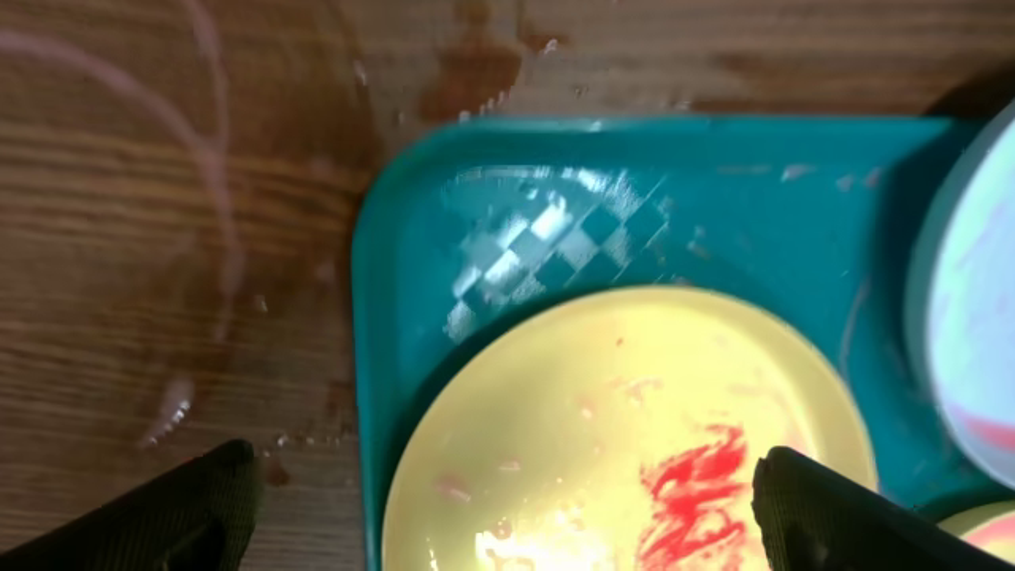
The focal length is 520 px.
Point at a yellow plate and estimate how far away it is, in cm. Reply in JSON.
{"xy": [593, 435], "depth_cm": 20.0}
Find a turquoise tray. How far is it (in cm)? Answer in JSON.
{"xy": [530, 213], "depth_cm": 19.1}
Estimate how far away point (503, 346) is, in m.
0.183
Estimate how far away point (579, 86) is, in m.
0.191
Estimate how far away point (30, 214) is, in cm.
17.0
